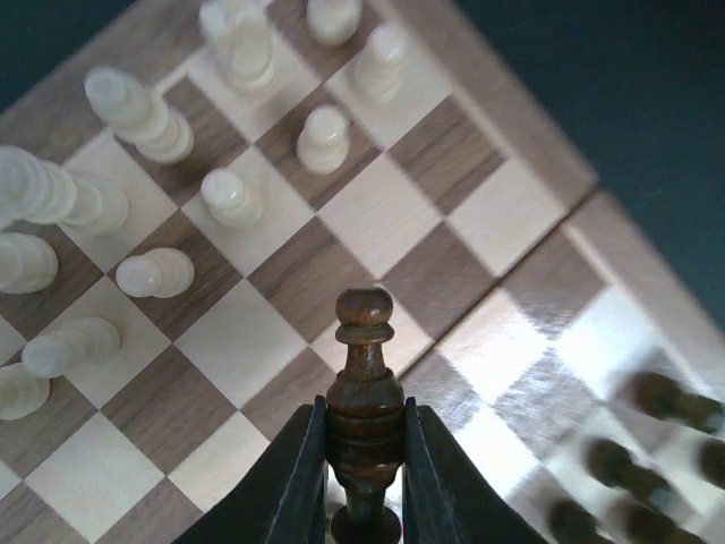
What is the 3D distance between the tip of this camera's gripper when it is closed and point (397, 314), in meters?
0.056

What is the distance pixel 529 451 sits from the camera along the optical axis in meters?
0.154

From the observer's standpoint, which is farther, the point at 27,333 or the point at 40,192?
the point at 27,333

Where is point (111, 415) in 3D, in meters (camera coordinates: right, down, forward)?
(-0.079, 0.044, 0.138)

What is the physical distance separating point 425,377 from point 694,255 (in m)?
0.134

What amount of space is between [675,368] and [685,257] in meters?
0.055

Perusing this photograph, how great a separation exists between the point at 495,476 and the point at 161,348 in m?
0.120

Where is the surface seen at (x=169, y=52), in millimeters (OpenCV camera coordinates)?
(-61, -70, 138)

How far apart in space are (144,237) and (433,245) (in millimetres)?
92

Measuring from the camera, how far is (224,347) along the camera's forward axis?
14.1 cm

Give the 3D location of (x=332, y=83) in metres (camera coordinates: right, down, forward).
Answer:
(-0.010, -0.062, 0.143)

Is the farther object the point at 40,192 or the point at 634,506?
the point at 634,506

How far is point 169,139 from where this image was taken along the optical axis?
0.418 feet

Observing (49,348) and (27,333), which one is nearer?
(49,348)

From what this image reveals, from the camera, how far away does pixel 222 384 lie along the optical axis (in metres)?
0.141

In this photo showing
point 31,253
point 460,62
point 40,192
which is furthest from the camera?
point 460,62

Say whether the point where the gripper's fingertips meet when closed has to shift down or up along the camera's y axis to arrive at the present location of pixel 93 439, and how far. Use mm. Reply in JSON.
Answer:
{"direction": "down", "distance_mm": 18}

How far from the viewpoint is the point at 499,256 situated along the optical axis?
15.1 cm

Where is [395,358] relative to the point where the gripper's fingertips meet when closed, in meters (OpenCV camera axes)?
(0.010, -0.005, 0.051)

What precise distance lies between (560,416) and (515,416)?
0.017 meters

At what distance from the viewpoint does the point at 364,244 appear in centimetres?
14.5

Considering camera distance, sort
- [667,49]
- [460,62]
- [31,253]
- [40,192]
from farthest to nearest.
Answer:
1. [667,49]
2. [460,62]
3. [31,253]
4. [40,192]

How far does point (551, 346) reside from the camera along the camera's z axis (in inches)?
6.07

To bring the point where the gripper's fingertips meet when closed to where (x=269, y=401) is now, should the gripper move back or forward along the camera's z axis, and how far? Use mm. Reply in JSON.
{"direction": "forward", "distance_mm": 47}

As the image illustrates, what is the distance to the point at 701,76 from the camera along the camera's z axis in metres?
0.186

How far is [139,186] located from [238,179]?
0.043m

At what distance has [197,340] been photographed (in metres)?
0.140
